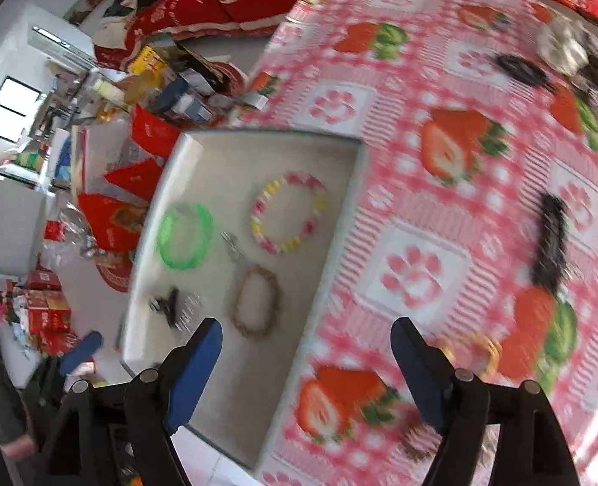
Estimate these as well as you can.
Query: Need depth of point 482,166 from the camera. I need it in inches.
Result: That's 6.8 inches.
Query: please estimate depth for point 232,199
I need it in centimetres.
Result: 25.4 centimetres or so.
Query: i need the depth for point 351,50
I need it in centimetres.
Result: Close to 24.4 centimetres.
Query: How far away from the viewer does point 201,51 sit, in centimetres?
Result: The depth is 119.4 centimetres.
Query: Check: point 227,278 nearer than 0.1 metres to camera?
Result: No.
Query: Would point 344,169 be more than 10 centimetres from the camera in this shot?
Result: Yes.
